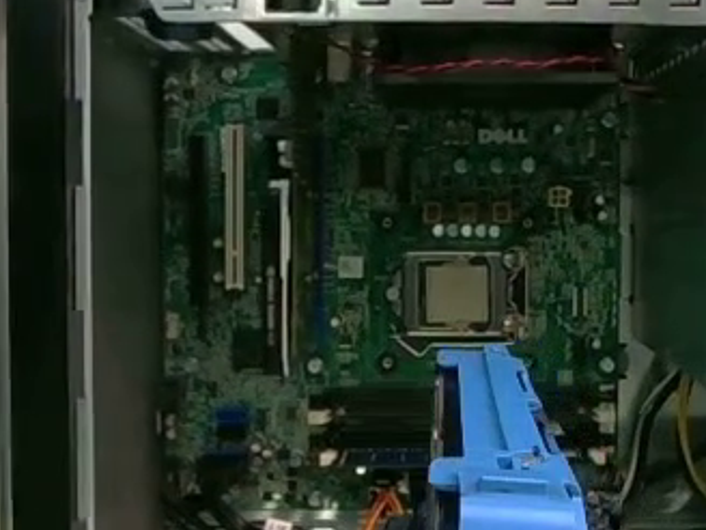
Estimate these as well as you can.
Question: the depth at pixel <700, 442>? Tell me briefly.
Answer: 45.4 cm or so.

Question: For this photo, is pixel <194, 164> or pixel <293, 229> closer to the camera? Tell me briefly.
Answer: That would be pixel <293, 229>.

Question: What is the distance between pixel <612, 164> and pixel <403, 412>, measured point to point? Tell me briefly.
Answer: It comes to 17.2 cm.

Question: Depth of pixel <145, 190> from the viewer? Tell me briefly.
Answer: 43.9 cm or so.

Question: Compare pixel <403, 412> with pixel <93, 238>: which one is closer to the camera? Tell me briefly.
Answer: Pixel <93, 238>, I think.

Question: What's the depth of pixel <612, 164> in this frame? Tell me briefly.
Answer: The depth is 44.0 cm.

Question: In the actual world, pixel <700, 442> is how far from pixel <93, 238>? Tell me briefly.
Answer: About 33.1 cm, straight-line.

